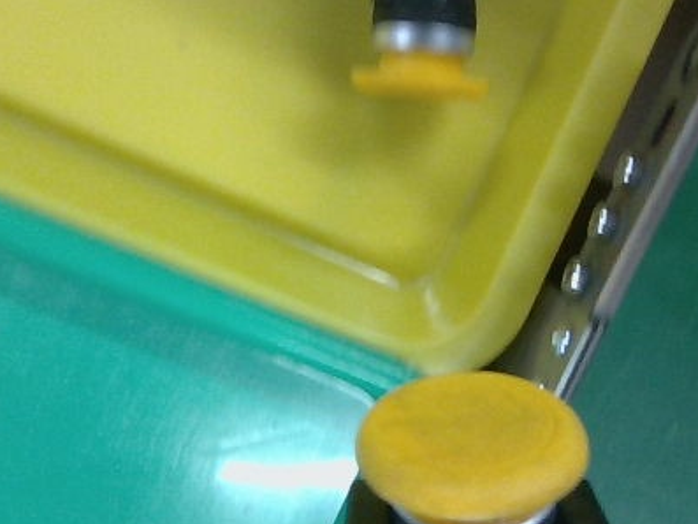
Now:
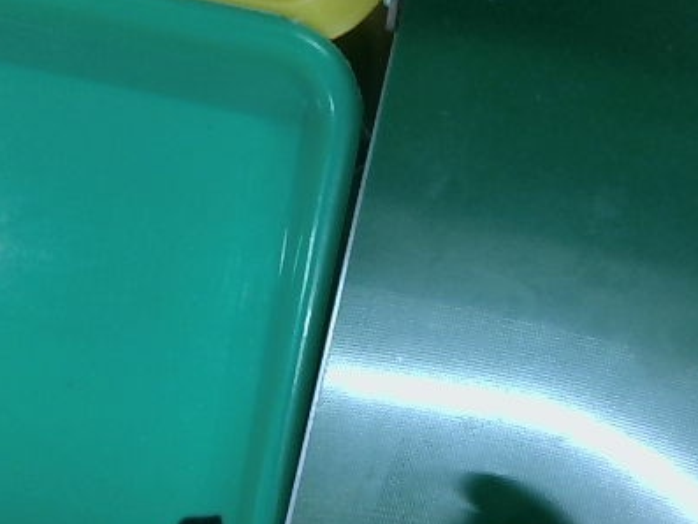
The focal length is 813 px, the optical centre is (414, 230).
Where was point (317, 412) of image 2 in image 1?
out of view
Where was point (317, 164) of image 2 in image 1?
hidden
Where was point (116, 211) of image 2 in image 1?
[150, 487]
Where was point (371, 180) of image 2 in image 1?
out of view
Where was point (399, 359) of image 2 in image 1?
out of view
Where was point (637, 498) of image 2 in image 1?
out of view
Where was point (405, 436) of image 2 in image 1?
out of view
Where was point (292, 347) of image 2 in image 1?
out of view
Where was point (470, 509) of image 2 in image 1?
out of view
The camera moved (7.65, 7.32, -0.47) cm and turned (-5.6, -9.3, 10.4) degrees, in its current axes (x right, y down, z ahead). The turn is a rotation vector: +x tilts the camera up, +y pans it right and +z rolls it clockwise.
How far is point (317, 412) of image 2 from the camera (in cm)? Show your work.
Same point in image 1: out of view, so can't triangulate
Estimated depth ≈ 23.3 cm
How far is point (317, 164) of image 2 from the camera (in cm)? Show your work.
Same point in image 1: hidden, so can't triangulate
Estimated depth ≈ 25.4 cm
